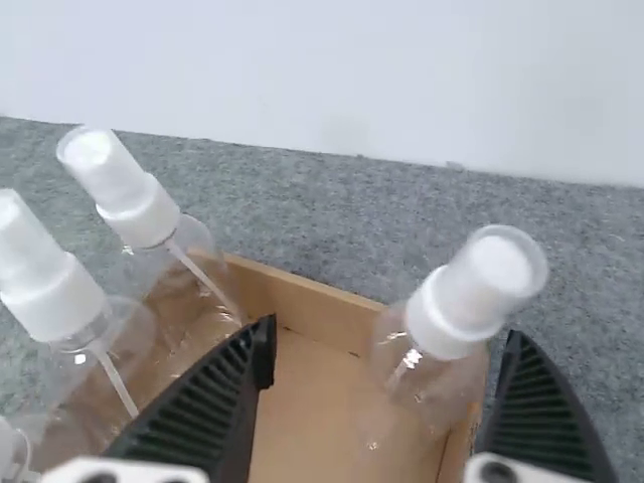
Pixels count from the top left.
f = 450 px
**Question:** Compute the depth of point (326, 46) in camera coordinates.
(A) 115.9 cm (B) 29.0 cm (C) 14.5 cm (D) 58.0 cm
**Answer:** B

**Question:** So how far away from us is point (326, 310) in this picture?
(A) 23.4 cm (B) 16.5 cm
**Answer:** A

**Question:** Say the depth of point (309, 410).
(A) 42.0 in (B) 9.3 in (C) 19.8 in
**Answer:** B

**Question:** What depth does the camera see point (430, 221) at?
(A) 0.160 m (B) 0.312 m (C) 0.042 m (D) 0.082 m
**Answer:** B

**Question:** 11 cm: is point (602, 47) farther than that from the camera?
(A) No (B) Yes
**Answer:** B

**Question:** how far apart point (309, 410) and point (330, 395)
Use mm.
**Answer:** 13 mm.

